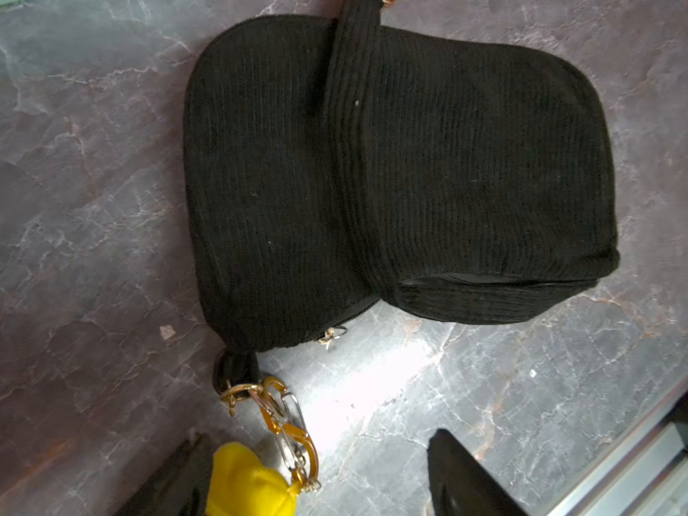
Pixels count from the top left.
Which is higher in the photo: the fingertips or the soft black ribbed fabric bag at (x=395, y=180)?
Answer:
The soft black ribbed fabric bag at (x=395, y=180).
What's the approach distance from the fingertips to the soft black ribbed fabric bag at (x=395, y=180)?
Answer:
Approximately 10.5 centimetres.
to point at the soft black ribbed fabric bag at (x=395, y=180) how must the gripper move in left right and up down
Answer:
Right 4.1 centimetres / up 5.4 centimetres.
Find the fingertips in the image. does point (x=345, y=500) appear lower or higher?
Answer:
Lower.
